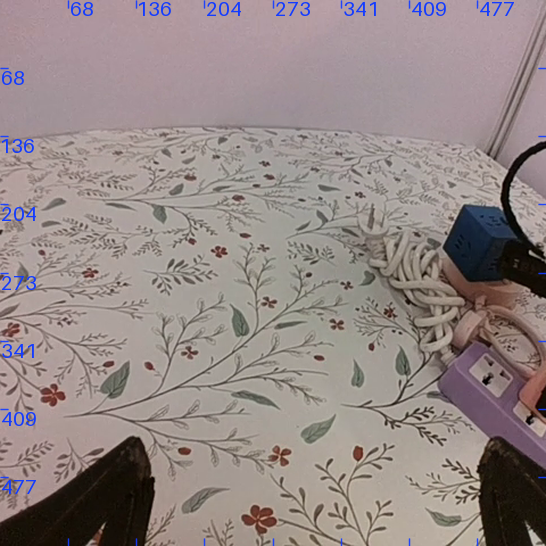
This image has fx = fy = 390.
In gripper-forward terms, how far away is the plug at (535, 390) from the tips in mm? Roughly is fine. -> 133 mm
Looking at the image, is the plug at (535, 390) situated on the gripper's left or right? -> right
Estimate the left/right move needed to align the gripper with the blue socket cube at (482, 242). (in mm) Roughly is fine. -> 163 mm to the right
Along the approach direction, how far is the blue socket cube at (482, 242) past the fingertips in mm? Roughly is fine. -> 270 mm
